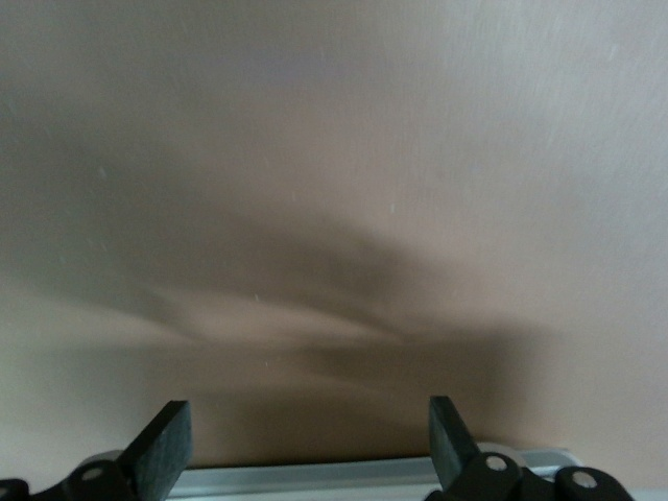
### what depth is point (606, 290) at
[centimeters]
Approximately 17.0 centimeters.

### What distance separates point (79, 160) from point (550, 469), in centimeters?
~28.2 centimeters

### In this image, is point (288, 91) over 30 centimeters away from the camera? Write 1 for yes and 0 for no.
0

